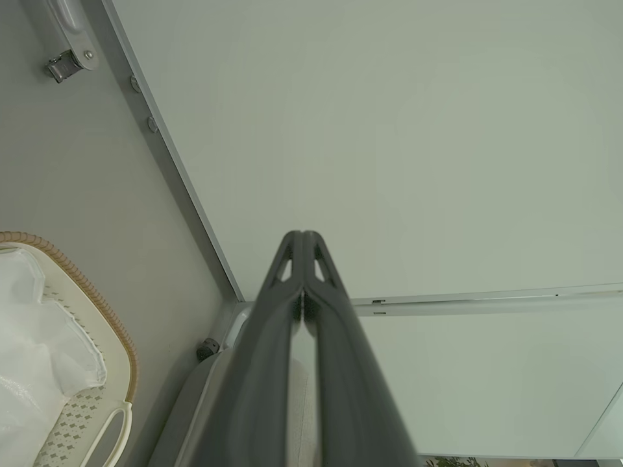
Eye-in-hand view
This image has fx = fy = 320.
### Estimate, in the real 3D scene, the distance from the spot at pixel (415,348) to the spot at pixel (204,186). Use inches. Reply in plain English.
Just about 30.3 in.

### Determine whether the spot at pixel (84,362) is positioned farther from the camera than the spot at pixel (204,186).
No.

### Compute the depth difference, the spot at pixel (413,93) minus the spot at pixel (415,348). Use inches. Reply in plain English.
My estimate is -16.4 in.

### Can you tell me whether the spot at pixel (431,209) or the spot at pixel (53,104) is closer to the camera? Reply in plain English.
Should be the spot at pixel (53,104).

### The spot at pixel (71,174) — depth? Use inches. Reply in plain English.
It's about 20.1 in away.

